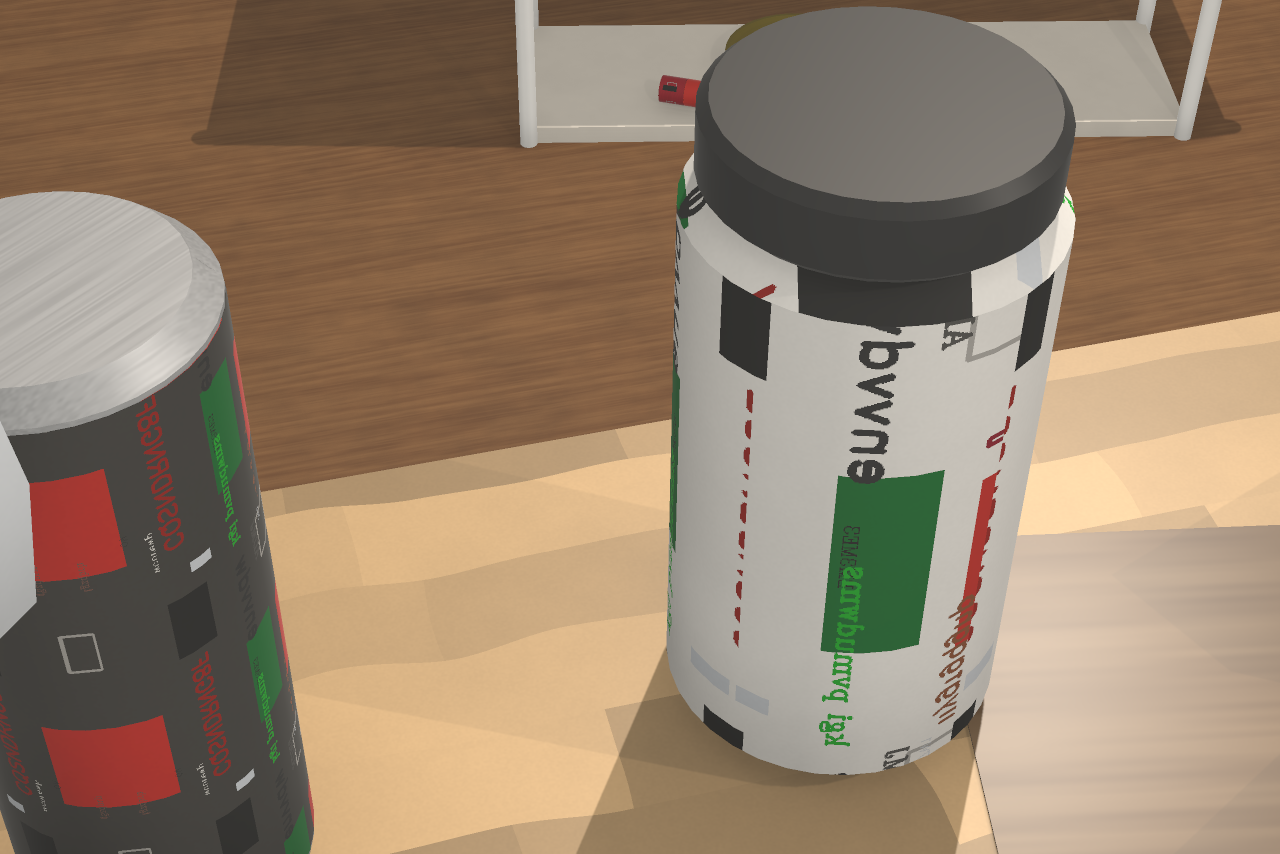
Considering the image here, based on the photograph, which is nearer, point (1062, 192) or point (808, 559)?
point (1062, 192)

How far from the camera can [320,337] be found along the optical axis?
1.693 metres

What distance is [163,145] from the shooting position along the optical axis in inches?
74.92

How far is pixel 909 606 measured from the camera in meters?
0.350

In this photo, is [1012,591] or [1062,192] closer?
[1062,192]

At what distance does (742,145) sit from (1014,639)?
151 mm

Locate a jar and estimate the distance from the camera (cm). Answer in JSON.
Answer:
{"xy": [858, 377], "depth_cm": 31.3}

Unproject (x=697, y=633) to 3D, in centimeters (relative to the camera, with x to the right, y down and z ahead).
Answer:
(1.1, 3.9, 37.5)

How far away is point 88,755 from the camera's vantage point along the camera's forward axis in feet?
1.025

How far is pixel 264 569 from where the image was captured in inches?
12.61

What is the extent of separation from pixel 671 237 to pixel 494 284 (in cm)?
17.0

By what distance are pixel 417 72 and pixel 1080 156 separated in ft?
2.151

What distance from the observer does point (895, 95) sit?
0.317 meters

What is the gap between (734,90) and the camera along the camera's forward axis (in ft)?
1.043

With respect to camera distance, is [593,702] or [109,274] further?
[593,702]

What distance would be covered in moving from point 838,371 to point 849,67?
0.050 metres

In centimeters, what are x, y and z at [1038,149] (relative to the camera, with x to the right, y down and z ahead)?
(6.1, -4.2, 30.6)

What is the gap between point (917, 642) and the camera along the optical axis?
1.172 feet
